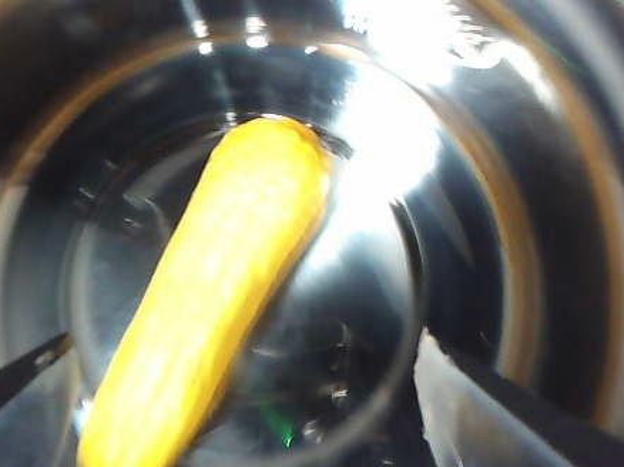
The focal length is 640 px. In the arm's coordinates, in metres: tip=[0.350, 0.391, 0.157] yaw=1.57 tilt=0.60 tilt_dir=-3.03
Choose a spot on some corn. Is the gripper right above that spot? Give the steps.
Corn: pixel (251, 219)
Spot straight below the gripper: (263, 360)
Gap right in the picture ≈ -0.002 m
Gap up in the picture ≈ 0.041 m
Picture right, in the arm's axes = (cos(yaw), sin(yaw)) = (cos(1.57), sin(1.57)) = (0.001, 1.000)
Picture up, in the arm's axes = (-sin(yaw), cos(yaw)) = (-1.000, 0.001)
Move = gap right · picture right + gap up · picture up = -0.002 · (0.001, 1.000) + 0.041 · (-1.000, 0.001) = (-0.041, -0.002) m
New position = tip + move = (0.350, 0.391) + (-0.041, -0.002) = (0.309, 0.389) m
Length of the move = √((-0.041)² + (-0.002)²) = 0.041 m
Lined up (within 0.02 m)? 0.041 ≥ 0.02, so no
